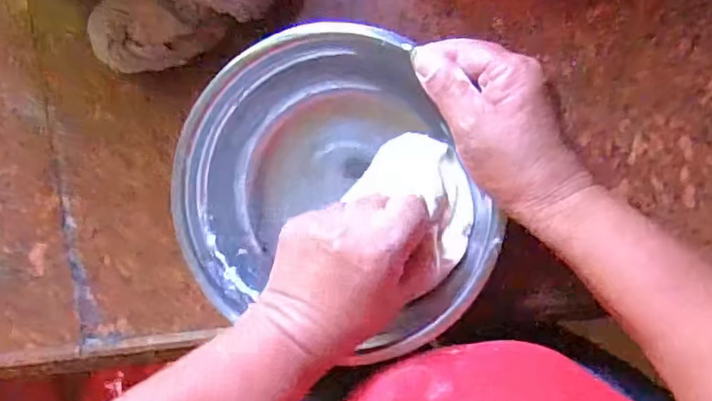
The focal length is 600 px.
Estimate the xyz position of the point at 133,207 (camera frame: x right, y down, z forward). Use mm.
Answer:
(-172, 5, 467)

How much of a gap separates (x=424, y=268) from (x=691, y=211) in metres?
0.185

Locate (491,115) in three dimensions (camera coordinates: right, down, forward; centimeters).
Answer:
(7.2, -4.5, 31.9)

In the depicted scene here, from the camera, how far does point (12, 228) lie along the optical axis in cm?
47.0

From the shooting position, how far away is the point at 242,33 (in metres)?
0.404

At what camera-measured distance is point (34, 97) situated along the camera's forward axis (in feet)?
1.525

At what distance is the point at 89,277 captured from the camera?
0.465 m

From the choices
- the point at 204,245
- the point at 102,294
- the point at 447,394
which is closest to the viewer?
the point at 447,394

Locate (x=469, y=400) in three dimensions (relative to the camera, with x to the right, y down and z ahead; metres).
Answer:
(0.058, 0.103, 0.312)

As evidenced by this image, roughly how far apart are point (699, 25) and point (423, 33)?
0.583ft

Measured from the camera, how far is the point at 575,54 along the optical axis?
401 millimetres

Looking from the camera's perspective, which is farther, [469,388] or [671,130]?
[671,130]

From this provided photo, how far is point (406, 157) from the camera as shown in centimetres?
38.3

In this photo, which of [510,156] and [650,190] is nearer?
[510,156]

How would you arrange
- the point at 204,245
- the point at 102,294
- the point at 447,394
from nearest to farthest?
the point at 447,394 < the point at 204,245 < the point at 102,294

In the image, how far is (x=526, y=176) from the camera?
32.0 centimetres

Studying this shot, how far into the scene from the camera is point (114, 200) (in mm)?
466

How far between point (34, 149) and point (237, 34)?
194 millimetres

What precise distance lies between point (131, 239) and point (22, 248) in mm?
87

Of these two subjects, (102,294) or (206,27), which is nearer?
(206,27)

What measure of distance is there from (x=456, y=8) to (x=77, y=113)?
11.62 inches

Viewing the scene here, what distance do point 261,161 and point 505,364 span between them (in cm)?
20.5

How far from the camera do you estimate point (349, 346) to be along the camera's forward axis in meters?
0.364
